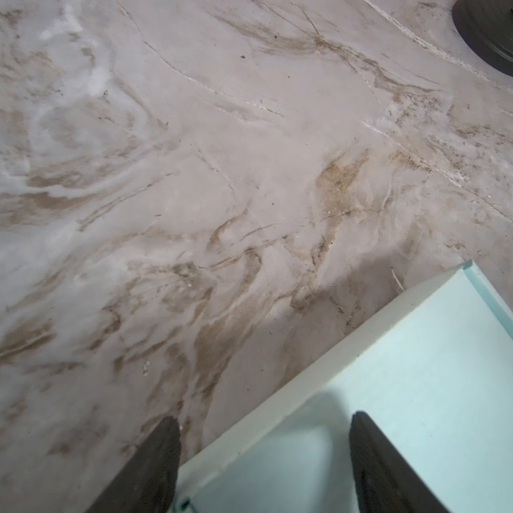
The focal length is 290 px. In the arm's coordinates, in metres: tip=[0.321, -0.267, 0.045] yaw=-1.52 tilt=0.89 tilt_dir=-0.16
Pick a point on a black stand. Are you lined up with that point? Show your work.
Black stand: at (501, 27)
Where the gripper would land if lowered vertically: (261, 436)
Offset right in the picture ≈ 0.249 m
Offset up in the picture ≈ 0.327 m
Picture right, in the arm's axes = (cos(yaw), sin(yaw)) = (cos(-1.52), sin(-1.52)) = (0.051, -0.999)
Picture up, in the arm's axes = (-sin(yaw), cos(yaw)) = (0.999, 0.051)
Move = offset right · picture right + offset up · picture up = 0.249 · (0.051, -0.999) + 0.327 · (0.999, 0.051) = (0.339, -0.232) m
Goal = tip + move = (0.321, -0.267) + (0.339, -0.232) = (0.660, -0.499) m
Distance to move = √(0.339² + (-0.232)²) = 0.411 m
Lined up (within 0.02 m)? 0.411 ≥ 0.02, so no
